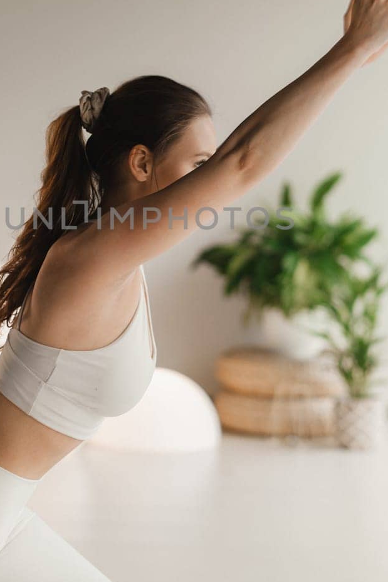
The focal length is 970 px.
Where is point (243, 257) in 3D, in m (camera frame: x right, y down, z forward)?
(0.21, -0.15, 4.19)

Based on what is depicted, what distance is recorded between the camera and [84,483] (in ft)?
11.2

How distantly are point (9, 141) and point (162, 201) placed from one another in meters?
3.46

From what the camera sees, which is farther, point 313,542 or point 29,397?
point 313,542

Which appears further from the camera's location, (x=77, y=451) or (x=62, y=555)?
(x=77, y=451)

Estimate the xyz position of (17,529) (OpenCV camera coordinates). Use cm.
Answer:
(-25, 33, 136)

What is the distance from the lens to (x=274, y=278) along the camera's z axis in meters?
4.12

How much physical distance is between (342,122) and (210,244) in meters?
0.83

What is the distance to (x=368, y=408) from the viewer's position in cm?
400

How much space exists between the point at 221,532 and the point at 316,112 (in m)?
2.06

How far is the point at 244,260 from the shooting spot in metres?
4.21

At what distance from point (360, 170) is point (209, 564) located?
2333mm

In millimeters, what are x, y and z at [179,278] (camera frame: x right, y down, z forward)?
(-68, -58, 4558)

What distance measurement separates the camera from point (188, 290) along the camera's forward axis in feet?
15.0

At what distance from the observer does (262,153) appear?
3.73 ft

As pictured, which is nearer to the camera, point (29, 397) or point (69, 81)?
point (29, 397)

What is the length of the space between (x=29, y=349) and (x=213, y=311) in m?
3.32

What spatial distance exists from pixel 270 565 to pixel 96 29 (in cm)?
267

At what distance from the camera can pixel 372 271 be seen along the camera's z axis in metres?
4.43

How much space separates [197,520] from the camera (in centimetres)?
307

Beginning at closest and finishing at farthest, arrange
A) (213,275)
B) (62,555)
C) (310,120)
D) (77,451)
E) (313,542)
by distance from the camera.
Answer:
(310,120) → (62,555) → (313,542) → (77,451) → (213,275)

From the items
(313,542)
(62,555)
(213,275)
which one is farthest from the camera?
(213,275)

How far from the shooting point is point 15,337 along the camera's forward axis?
130 centimetres
